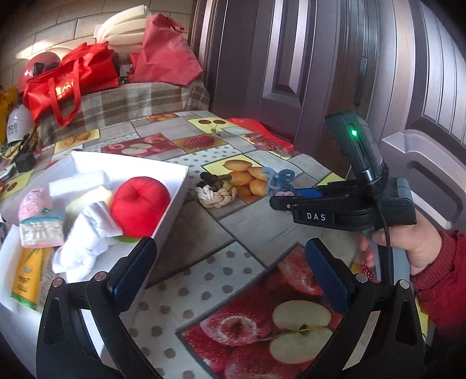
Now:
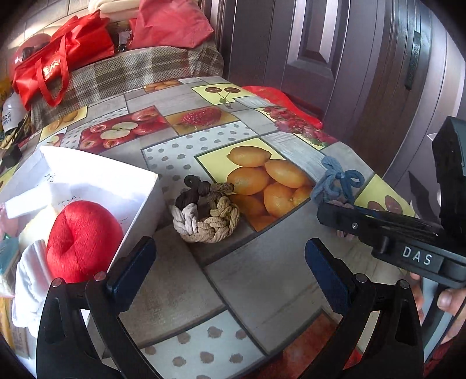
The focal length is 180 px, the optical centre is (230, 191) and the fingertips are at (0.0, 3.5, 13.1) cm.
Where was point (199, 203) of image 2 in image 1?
[211, 186]
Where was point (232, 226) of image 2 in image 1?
[233, 196]
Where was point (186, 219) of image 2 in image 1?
[206, 191]
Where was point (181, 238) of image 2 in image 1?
[202, 204]
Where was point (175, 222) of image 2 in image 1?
[199, 193]
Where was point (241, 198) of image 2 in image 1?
[235, 186]
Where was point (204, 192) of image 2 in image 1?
[214, 180]
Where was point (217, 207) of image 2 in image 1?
[223, 186]
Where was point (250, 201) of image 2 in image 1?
[241, 188]
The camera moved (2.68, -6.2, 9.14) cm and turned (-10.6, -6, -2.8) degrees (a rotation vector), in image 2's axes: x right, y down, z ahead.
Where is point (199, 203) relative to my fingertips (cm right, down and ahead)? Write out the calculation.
Match in image 1: (211, 186)
Lens distortion: small
Corrected for the turn = (211, 186) rotated by (10.6, 6, 2.8) degrees = (231, 152)
Shift in y = 152 - 203 = -51 px
Pixels from centre = 152 - 191 = -39 px
Depth = (focal length * move down - pixels from centre * move ahead) / shift = (180 * (-6.2) - (-39) * 9.14) / (-51) = (-1116 - (-356.46)) / (-51) = -759.54 / (-51) = 14.9 cm
Right of the camera ~ -2.7 cm
Down from the camera ~ 1.1 cm
Offset = (right, down, depth) - fingertips = (-2.7, 1.1, 14.9) - (0.0, 3.5, 13.1) = (-2.7, -2.4, 1.8) cm
Between the fingers? no
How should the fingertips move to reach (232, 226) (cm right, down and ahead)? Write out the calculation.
Match in image 1: (233, 196)
Lens distortion: small
Corrected for the turn = (233, 196) rotated by (10.6, 6, 2.8) degrees = (253, 163)
Shift in y = 163 - 226 = -63 px
Pixels from centre = 163 - 191 = -28 px
Depth = (focal length * move down - pixels from centre * move ahead) / shift = (180 * (-6.2) - (-28) * 9.14) / (-63) = (-1116 - (-255.92)) / (-63) = -860.08 / (-63) = 13.7 cm
Right of the camera = (x - centre x) * depth / focal length = (232 - 230) * 13.7 / 180 = 0.2 cm
Down from the camera = (y - centre y) * depth / focal length = (226 - 191) * 13.7 / 180 = 2.7 cm
Offset = (right, down, depth) - fingertips = (0.2, 2.7, 13.7) - (0.0, 3.5, 13.1) = (0.2, -0.8, 0.6) cm
Between the fingers? maybe
